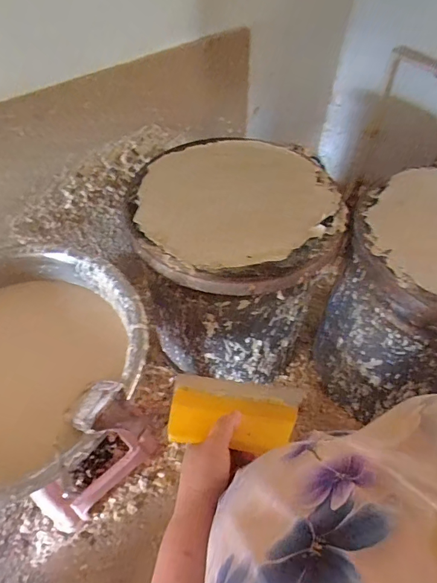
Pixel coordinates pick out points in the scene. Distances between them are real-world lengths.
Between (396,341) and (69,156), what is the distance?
3.411 ft

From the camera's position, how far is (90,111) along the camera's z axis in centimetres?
110.8

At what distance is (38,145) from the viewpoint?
3.591ft

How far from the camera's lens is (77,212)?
132.1 centimetres

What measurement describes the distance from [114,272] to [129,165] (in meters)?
0.535

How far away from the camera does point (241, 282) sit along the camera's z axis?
89.1 cm

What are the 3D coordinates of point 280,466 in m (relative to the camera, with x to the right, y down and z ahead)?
(0.047, 0.134, 0.305)

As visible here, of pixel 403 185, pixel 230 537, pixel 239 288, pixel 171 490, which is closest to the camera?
pixel 230 537

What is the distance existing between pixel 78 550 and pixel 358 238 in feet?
3.864

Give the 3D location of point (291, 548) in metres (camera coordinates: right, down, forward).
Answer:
(0.039, 0.136, 0.210)

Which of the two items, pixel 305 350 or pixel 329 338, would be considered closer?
pixel 329 338

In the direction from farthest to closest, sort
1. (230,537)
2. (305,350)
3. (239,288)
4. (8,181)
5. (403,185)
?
(305,350), (8,181), (403,185), (239,288), (230,537)

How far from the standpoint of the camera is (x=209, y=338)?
1.131 metres

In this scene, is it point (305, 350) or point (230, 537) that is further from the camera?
point (305, 350)

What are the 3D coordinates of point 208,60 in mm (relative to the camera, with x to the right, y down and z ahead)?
(-28, -661, 1136)

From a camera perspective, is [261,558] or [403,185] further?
[403,185]

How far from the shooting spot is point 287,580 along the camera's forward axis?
0.621 feet

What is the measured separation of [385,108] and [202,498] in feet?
4.561

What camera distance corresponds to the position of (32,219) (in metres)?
1.241

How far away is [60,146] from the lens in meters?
1.132

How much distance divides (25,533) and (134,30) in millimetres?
1406

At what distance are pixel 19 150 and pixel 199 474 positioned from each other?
1.027m

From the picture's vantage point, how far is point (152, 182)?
1025 mm
